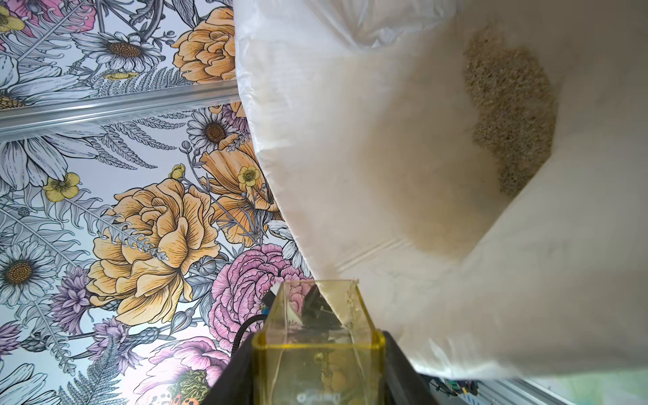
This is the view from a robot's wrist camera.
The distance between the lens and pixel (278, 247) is 68.9 centimeters.
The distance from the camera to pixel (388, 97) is 25.1 centimeters.
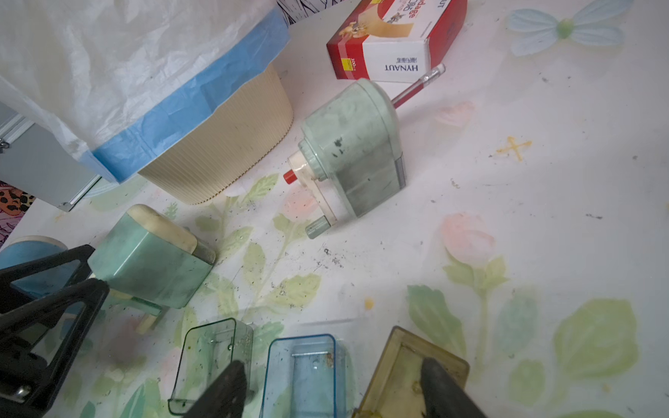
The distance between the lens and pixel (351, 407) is 16.2 centimeters.
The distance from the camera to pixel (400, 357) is 16.7 centimeters.
